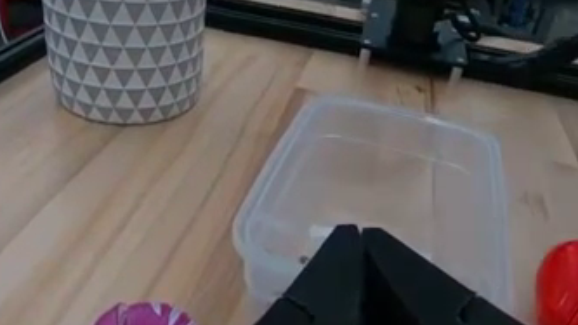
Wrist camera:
Of the two, the spot at pixel (82, 25) and the spot at pixel (370, 96), the farther is the spot at pixel (370, 96).
Of the two, the spot at pixel (500, 275) and the spot at pixel (120, 228), the farther is the spot at pixel (120, 228).
The z-distance from the camera to the spot at pixel (370, 219) is 16.3 inches.
Going straight from the spot at pixel (500, 275) to the spot at pixel (370, 219) covers 6.7 inches.
